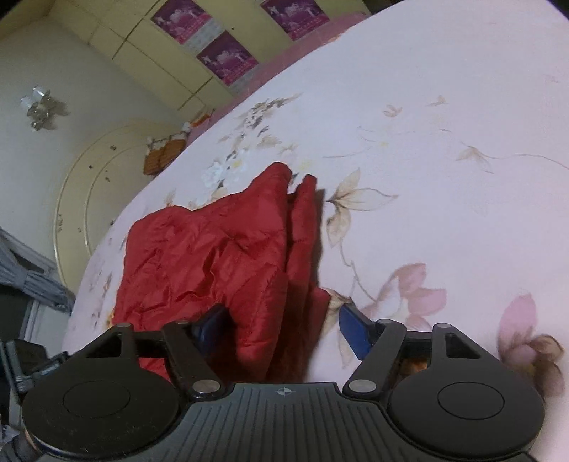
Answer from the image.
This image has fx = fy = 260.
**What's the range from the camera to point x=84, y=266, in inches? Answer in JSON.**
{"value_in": 47.6}

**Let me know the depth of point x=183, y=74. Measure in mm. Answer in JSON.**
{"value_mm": 1975}

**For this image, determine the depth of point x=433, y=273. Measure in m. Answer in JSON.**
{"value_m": 0.135}

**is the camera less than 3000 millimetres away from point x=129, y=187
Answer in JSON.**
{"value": true}

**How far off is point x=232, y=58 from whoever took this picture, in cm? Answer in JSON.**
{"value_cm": 189.7}

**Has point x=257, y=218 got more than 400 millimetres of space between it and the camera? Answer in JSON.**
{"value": false}

